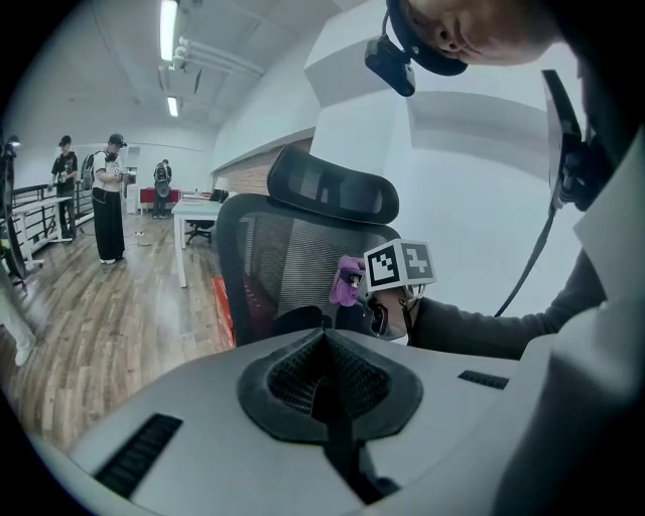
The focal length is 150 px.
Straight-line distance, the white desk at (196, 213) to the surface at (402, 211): 1.57 metres.
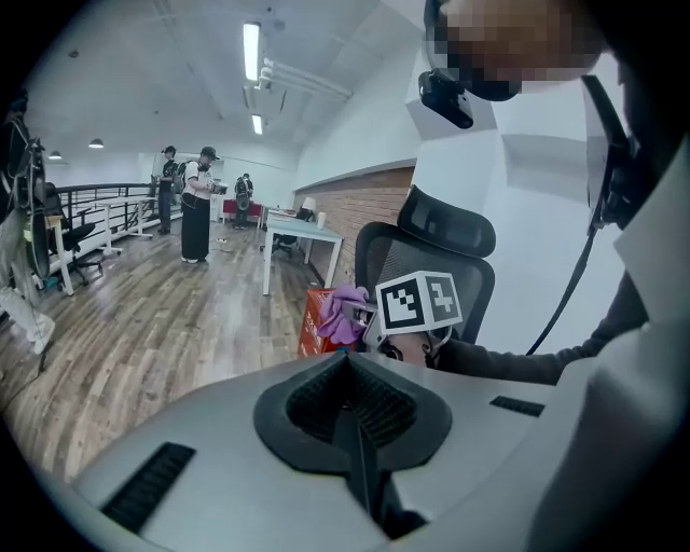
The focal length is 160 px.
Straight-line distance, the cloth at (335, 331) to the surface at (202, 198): 2.35 metres.
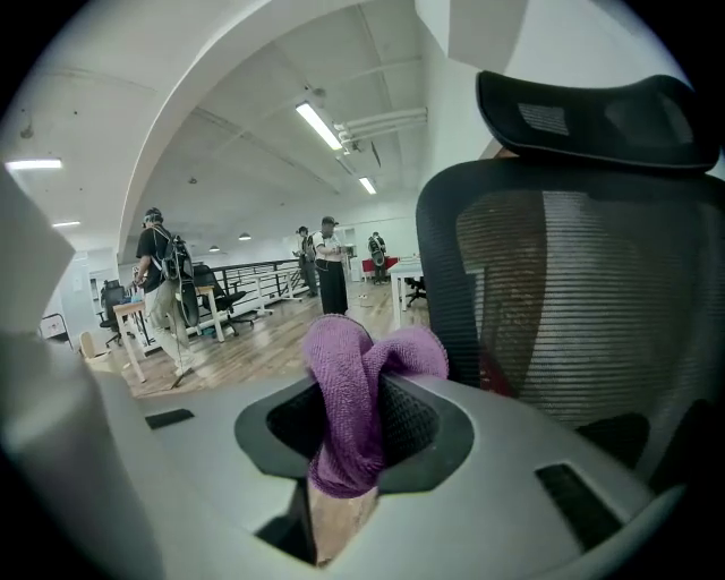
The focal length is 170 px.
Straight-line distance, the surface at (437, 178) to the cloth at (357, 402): 0.21 metres.
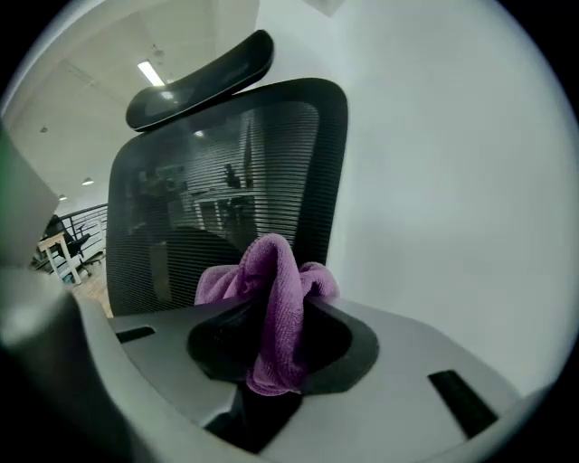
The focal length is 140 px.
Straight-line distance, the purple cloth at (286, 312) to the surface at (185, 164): 0.24 metres.
